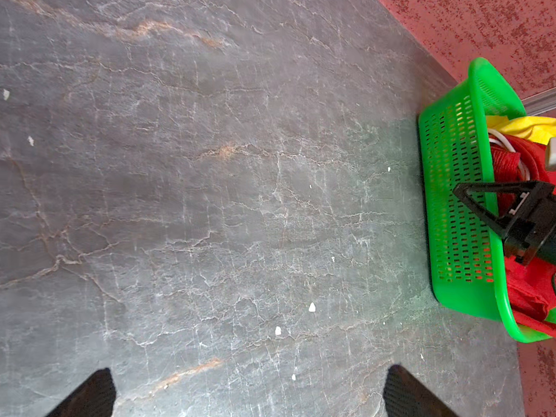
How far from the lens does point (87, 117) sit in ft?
0.62

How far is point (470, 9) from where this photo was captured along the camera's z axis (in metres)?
0.56

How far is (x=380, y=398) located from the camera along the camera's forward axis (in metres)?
0.34

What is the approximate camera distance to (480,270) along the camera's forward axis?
386 mm

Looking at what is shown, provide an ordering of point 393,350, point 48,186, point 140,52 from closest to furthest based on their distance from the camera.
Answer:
point 48,186, point 140,52, point 393,350

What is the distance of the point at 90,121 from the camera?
19.2 centimetres

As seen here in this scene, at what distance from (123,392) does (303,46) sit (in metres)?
0.38

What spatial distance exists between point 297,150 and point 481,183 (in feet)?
0.78

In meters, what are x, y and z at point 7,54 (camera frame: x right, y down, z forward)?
(-0.171, -0.091, 0.167)

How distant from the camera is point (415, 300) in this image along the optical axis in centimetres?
42.3

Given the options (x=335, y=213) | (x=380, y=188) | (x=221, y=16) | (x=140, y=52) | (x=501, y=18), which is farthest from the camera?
(x=501, y=18)

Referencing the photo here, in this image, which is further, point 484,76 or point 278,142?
point 484,76

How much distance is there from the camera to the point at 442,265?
1.415ft

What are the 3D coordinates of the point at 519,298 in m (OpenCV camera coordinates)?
(0.305, 0.109, 0.395)

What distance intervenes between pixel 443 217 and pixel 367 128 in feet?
0.55

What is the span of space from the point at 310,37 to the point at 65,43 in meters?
0.28

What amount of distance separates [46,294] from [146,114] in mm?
138

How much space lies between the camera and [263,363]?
0.25 metres

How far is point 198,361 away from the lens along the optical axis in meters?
0.21

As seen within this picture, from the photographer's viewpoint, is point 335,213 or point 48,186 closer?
point 48,186

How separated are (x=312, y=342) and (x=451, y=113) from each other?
387 millimetres

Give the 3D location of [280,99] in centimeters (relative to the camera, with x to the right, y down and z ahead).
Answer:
(0.1, -11.1, 32.0)

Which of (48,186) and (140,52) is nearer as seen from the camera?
(48,186)
